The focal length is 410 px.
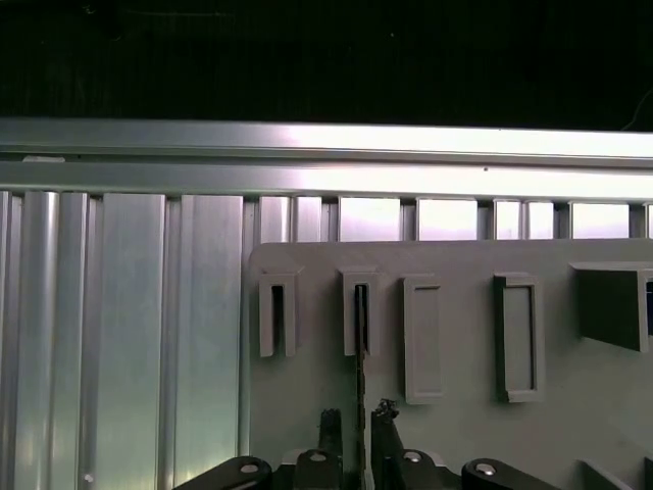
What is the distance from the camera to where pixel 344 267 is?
0.20 metres

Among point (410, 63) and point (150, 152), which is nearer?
point (150, 152)

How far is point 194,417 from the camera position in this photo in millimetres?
202

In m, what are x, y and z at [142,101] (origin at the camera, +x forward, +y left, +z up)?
(0.998, 0.455, 0.371)

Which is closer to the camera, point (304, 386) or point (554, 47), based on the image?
point (304, 386)

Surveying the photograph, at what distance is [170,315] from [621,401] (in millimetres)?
229

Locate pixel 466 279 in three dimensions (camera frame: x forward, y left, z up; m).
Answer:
(0.198, -0.069, -0.014)

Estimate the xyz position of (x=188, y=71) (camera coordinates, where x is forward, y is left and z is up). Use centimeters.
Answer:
(100.1, 34.1, 44.5)

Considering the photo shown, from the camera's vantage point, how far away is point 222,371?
7.96 inches

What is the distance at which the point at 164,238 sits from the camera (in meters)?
0.20

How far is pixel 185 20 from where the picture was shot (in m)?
1.00

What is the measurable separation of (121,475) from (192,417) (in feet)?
0.15

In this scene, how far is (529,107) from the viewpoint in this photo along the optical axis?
1.02 meters

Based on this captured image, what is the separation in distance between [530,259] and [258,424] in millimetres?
157

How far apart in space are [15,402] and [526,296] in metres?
0.26

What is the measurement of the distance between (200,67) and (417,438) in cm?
103.6

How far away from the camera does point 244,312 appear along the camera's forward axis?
202mm

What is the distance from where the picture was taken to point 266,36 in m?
1.01

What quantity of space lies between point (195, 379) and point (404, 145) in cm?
15.8

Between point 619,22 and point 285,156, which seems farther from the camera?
point 619,22

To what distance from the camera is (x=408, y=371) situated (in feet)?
0.61
